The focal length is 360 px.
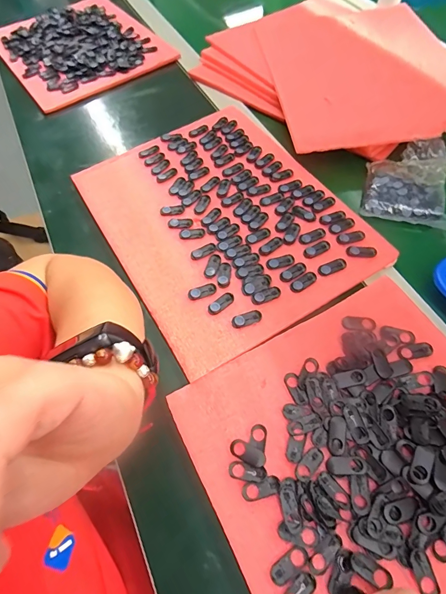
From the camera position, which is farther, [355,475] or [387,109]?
[387,109]

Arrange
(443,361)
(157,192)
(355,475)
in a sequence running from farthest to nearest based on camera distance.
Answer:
(157,192), (443,361), (355,475)

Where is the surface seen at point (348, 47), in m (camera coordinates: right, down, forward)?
(0.203, -0.404, 0.584)

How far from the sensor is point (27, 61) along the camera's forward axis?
0.669 meters

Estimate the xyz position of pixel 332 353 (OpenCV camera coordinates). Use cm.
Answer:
(10.6, 5.5, 34.1)

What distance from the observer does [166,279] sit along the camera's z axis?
15.65 inches

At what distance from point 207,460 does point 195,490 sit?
25 mm

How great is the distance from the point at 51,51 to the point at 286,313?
698mm

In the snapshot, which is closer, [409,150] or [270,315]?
[270,315]

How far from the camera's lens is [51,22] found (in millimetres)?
744

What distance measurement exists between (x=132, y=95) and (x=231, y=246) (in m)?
0.385

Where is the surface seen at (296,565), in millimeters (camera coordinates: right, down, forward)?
(55, 199, 260)

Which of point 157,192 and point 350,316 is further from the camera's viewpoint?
point 157,192

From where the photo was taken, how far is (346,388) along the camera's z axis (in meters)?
0.318

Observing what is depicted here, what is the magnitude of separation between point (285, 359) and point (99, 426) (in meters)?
0.237

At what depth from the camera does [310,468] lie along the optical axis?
0.951 feet

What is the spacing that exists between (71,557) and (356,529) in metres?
0.206

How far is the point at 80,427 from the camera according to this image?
12.4cm

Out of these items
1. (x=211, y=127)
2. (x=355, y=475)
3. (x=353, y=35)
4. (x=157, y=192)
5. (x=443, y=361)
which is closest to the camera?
(x=355, y=475)

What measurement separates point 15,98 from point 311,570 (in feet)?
2.618

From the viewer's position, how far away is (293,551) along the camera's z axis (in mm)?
265

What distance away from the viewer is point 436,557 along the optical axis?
10.17 inches

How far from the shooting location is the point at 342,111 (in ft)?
1.647
